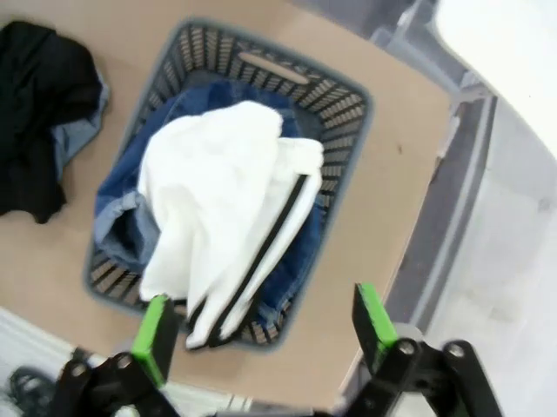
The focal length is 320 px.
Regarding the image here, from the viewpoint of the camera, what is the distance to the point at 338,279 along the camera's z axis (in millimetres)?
464

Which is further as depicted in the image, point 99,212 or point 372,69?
point 372,69

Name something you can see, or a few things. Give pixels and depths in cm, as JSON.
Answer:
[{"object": "filled basket", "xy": [348, 96], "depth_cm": 32.8}, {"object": "dark blue denim", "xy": [117, 204], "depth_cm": 24.1}]

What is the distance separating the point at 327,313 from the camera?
46.7cm

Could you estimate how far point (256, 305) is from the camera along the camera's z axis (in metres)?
0.317

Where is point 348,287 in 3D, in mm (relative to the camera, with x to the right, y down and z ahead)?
(108, 110, 470)

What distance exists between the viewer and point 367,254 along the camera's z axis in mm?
469

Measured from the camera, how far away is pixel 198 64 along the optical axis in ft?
1.206

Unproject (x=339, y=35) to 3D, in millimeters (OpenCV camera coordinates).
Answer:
(93, -272, 416)

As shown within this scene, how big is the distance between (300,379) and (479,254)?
132.1 cm

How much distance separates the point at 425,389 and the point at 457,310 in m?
1.597

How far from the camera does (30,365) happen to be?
0.477 meters

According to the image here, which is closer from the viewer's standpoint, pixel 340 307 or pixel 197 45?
pixel 197 45

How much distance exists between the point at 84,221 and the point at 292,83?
0.326 metres

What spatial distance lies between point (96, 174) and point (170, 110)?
16.2cm

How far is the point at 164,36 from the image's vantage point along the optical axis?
368 mm

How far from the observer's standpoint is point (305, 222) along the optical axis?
315mm

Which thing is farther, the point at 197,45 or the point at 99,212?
the point at 197,45
